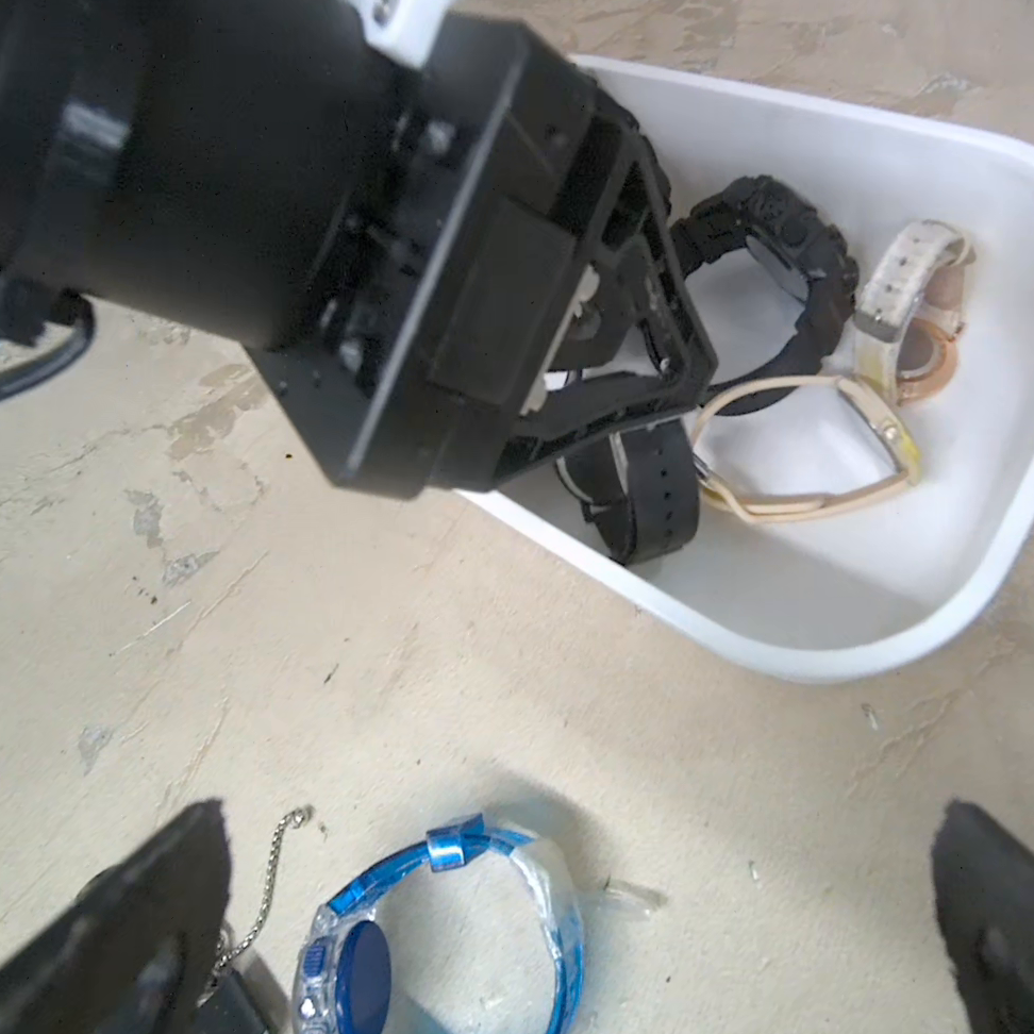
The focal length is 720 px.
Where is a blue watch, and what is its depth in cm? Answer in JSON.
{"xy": [343, 966], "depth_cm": 19.7}
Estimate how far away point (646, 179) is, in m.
0.131
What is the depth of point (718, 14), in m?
0.388
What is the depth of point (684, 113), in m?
0.274
